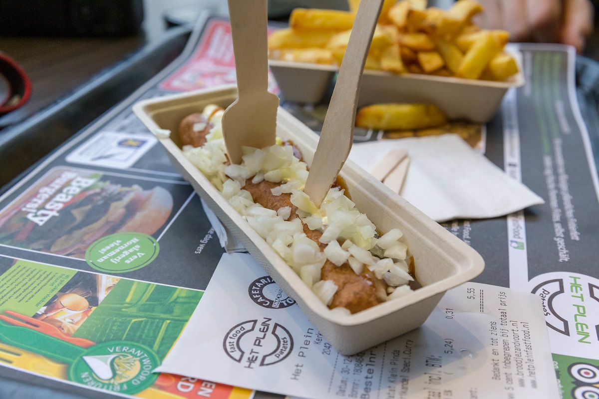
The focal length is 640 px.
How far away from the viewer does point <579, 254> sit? 0.319 meters
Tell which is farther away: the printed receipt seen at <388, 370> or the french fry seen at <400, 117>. The french fry
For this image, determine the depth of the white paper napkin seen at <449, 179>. 0.375 meters
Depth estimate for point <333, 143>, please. 0.275 meters
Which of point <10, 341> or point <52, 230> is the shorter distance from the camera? Point <10, 341>
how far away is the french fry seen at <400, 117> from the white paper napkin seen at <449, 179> 0.072 meters
